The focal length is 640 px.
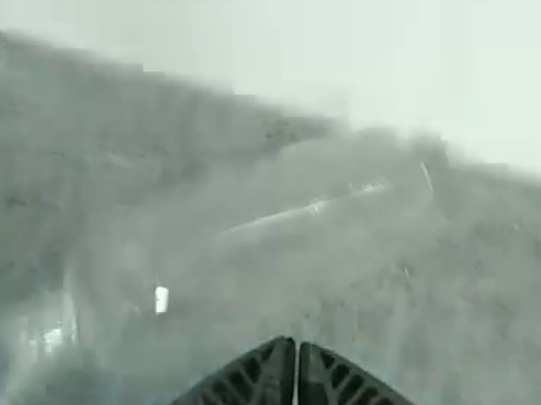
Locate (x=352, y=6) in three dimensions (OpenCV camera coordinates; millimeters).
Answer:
(25, -60, 201)

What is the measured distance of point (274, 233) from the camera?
19.9cm

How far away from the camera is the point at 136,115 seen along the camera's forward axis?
225mm

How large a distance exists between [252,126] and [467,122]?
7.5 cm

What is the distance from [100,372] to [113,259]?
34 mm

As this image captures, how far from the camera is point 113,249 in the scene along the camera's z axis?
0.191 metres

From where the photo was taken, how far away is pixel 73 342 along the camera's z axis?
0.566 ft

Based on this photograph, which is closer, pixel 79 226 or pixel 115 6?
pixel 79 226

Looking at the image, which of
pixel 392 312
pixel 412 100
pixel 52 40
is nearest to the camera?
pixel 392 312

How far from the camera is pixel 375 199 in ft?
0.693

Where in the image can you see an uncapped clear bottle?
[271, 225]

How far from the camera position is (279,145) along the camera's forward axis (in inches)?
8.76

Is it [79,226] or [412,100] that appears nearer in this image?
[79,226]

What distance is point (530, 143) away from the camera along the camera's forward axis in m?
0.218

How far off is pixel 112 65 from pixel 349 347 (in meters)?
0.133

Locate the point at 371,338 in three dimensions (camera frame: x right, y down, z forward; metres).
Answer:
(0.028, 0.038, 0.179)

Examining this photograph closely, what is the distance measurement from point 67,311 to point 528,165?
0.159 meters

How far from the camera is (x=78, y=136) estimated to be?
0.712ft
